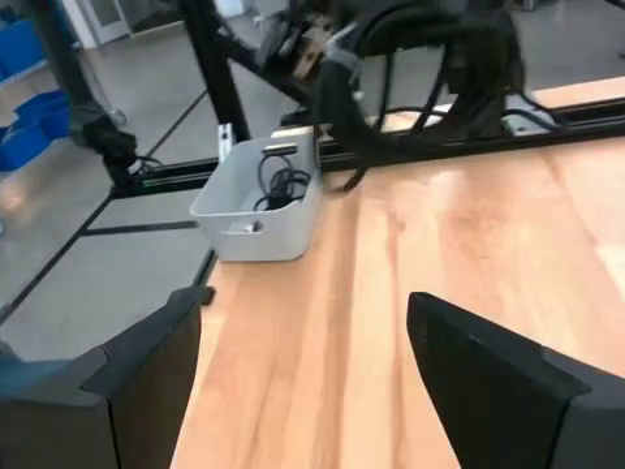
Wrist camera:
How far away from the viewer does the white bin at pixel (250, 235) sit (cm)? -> 50.3 centimetres
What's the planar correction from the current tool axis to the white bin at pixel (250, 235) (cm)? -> left 2.4 centimetres and down 12.0 centimetres
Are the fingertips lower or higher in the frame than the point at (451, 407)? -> higher
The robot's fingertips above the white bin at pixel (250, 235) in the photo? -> no
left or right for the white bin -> left
